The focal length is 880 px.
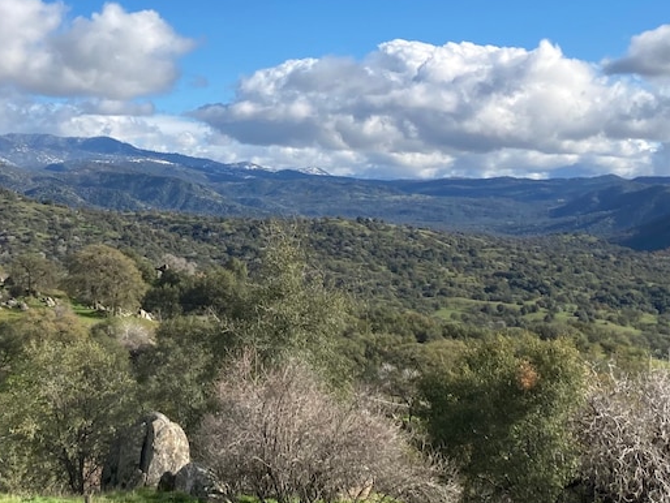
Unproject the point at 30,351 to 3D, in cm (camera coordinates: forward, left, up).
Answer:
(3490, 1234, -406)

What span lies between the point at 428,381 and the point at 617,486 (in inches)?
377

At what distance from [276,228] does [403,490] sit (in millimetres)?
15544

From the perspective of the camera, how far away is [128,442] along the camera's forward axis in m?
25.2

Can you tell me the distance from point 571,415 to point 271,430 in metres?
10.9

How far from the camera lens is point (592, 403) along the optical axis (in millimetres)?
29527

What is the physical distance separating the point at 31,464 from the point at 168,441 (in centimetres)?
950

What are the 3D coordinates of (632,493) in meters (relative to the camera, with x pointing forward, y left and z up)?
(28.05, -8.56, -7.00)

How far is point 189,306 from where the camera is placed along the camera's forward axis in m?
68.4

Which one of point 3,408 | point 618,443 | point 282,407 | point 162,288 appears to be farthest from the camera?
point 162,288

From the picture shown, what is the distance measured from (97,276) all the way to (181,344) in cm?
3581

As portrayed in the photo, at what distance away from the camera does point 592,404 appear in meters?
29.5

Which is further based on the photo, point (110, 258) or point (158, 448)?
point (110, 258)

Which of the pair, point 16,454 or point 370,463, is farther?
point 16,454

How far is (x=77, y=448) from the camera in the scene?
31.1m

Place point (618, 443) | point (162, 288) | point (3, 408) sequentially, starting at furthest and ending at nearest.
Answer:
point (162, 288) → point (3, 408) → point (618, 443)

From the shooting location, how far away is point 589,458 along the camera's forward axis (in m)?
28.9

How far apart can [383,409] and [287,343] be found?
470cm

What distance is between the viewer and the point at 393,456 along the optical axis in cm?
2381

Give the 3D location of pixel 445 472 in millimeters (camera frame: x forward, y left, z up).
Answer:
(30729, -3479, -7238)

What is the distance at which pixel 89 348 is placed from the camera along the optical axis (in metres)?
37.1

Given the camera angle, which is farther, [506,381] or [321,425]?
[506,381]

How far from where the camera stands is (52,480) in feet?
103
